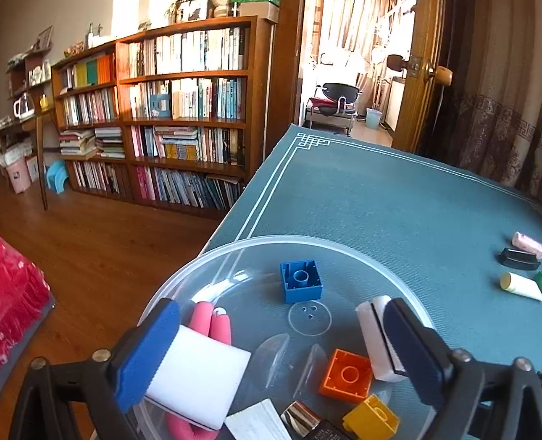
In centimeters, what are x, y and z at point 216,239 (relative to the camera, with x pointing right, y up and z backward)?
(-6.2, -2.2, -28.7)

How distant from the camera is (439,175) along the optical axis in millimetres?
460

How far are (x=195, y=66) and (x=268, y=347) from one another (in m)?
1.299

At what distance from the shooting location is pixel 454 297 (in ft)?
0.725

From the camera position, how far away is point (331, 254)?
22.8 centimetres

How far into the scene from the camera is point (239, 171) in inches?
51.69

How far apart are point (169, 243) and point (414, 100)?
1.263 metres

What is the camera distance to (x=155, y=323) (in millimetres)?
88

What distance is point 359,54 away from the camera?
357.4 cm

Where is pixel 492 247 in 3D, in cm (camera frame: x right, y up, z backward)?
(34.0, -3.9, -28.6)

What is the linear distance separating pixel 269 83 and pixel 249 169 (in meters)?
0.470

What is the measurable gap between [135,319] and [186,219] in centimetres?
70.2

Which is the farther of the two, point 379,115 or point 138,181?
point 379,115

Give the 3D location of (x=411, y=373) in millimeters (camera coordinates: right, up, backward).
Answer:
(52, -58, -73)

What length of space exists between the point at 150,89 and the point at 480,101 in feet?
4.920

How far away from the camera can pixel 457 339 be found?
0.591ft

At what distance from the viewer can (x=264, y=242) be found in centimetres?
23.3

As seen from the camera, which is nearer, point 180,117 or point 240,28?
point 240,28

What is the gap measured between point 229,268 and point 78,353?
1.026 meters

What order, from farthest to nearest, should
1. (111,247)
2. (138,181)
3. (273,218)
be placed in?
(138,181) → (111,247) → (273,218)

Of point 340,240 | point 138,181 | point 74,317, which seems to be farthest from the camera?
point 138,181

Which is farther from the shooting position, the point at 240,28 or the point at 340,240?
the point at 240,28

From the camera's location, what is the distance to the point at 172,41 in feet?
3.314
